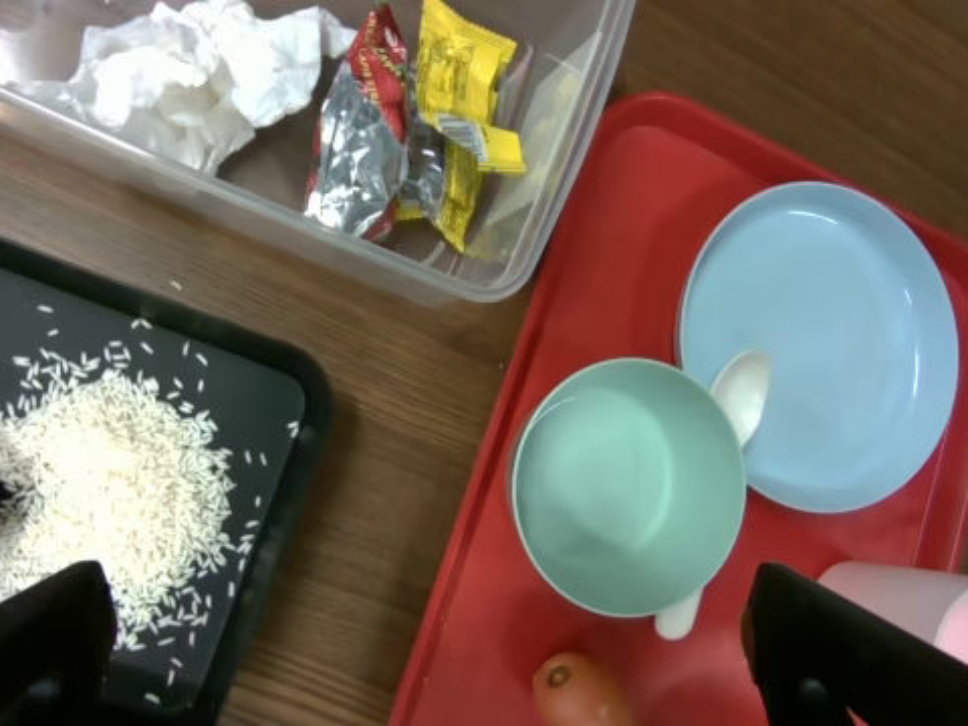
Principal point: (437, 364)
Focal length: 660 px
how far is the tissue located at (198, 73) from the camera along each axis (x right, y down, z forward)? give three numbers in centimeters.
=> (-9.6, -11.8, 26.4)
